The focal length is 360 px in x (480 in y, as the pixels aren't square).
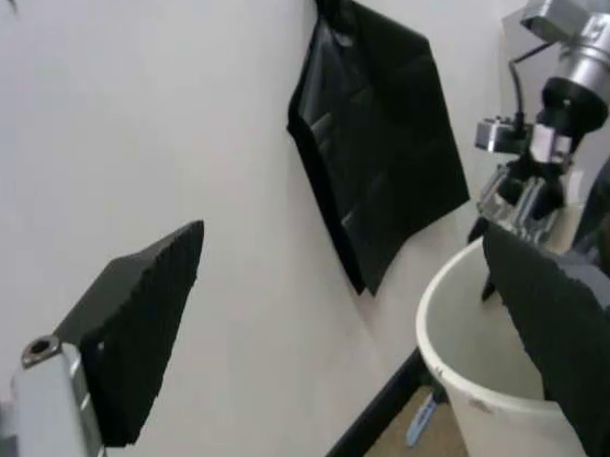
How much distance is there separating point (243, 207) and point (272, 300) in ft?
0.391

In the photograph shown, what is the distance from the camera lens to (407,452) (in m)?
0.610

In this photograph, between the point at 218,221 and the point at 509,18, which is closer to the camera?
the point at 218,221

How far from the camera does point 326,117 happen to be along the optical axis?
574mm

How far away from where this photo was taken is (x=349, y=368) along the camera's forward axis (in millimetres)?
632

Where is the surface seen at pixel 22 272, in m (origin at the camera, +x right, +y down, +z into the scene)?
(-0.325, 0.038, 0.414)

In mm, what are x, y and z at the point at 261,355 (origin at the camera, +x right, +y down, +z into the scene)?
(-66, 149, 553)

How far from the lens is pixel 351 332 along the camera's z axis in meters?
0.636

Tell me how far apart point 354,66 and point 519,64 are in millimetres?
495

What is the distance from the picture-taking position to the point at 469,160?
0.798m

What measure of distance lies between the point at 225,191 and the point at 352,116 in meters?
0.233

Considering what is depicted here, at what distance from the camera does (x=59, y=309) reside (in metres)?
0.429

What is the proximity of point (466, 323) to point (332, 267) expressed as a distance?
0.257 metres

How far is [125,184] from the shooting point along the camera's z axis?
18.43 inches

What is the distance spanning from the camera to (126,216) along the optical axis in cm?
46.8

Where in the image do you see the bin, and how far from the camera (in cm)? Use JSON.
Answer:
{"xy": [474, 347], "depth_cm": 40.5}

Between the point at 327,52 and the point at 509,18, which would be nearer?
the point at 327,52

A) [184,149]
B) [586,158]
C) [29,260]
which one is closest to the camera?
[29,260]
